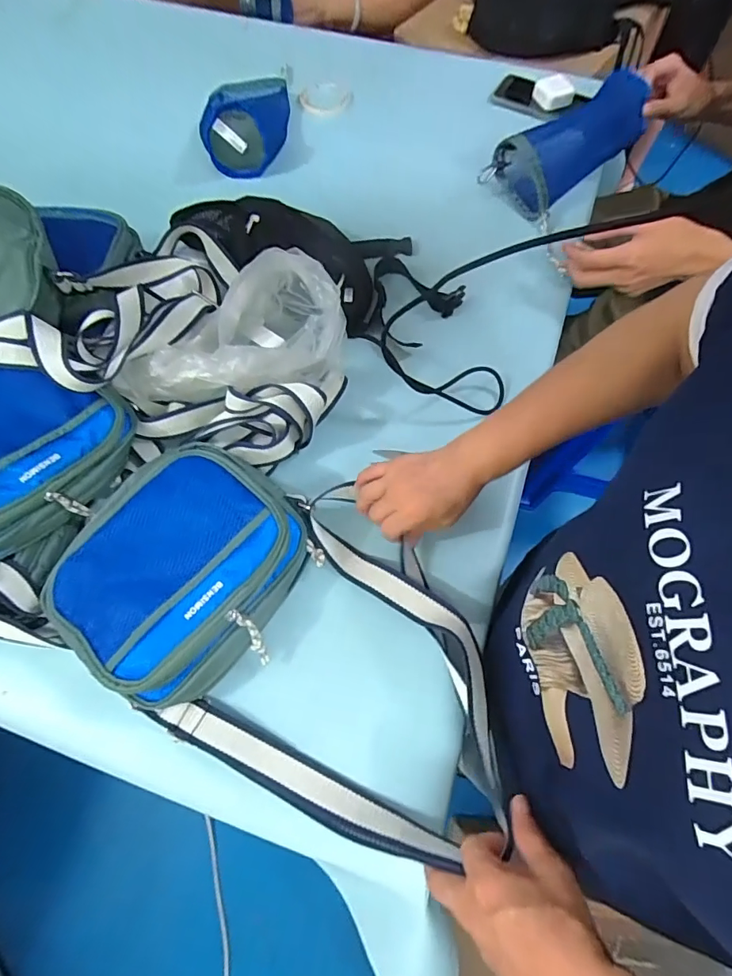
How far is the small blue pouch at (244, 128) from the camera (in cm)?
76.6
